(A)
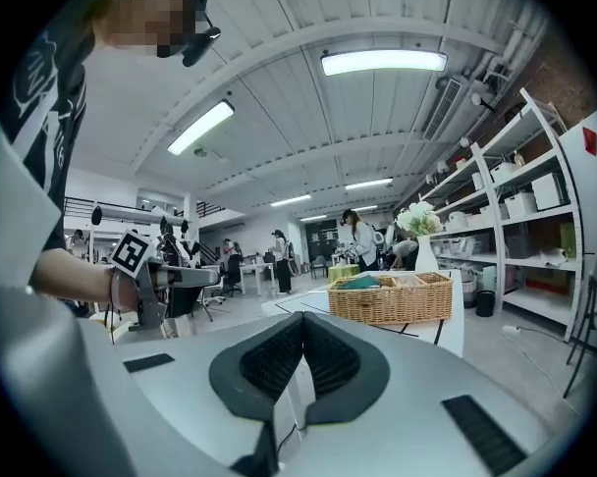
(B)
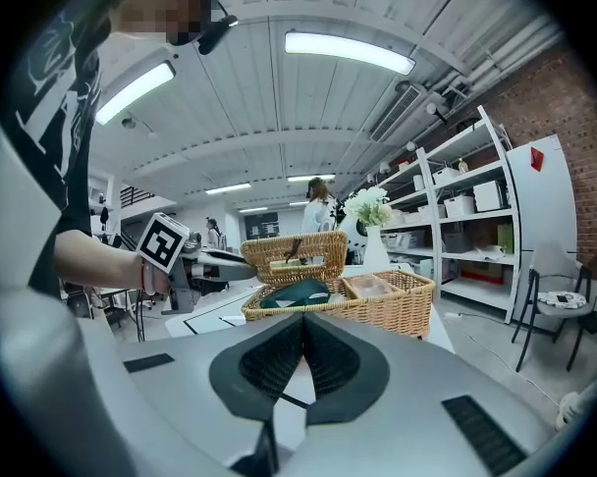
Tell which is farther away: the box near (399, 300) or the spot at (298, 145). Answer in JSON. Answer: {"answer": "spot at (298, 145)"}
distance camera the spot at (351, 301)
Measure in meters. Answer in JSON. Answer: {"answer_m": 0.19}
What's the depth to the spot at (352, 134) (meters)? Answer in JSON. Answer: {"answer_m": 2.39}
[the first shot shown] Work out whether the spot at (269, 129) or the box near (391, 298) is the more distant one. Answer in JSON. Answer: {"answer": "spot at (269, 129)"}
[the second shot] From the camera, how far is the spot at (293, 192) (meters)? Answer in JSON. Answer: {"answer_m": 4.85}
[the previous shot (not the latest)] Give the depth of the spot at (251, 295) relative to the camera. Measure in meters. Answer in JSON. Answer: {"answer_m": 3.59}
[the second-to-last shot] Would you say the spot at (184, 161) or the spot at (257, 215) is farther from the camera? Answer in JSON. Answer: {"answer": "spot at (257, 215)"}
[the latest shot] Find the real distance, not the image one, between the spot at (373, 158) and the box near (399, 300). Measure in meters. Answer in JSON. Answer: {"answer_m": 4.35}
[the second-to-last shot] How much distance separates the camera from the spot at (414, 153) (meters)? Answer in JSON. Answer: {"answer_m": 2.63}
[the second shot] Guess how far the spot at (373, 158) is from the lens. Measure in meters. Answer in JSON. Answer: {"answer_m": 3.41}
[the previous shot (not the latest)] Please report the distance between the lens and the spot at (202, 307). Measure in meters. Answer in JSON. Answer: {"answer_m": 2.72}
